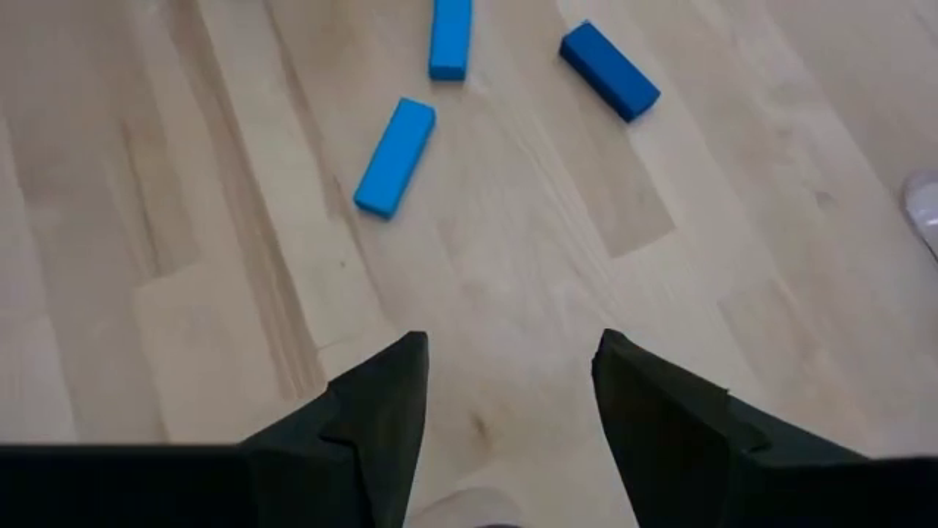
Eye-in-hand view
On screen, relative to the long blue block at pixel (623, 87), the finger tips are lower.
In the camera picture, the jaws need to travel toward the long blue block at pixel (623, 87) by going up.
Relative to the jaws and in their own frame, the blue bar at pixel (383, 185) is 0.065 m left, 0.001 m up and 0.193 m forward.
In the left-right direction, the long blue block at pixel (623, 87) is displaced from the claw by 0.088 m right.
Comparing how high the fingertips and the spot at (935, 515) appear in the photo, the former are higher.
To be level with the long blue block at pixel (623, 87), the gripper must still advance 0.233 m.
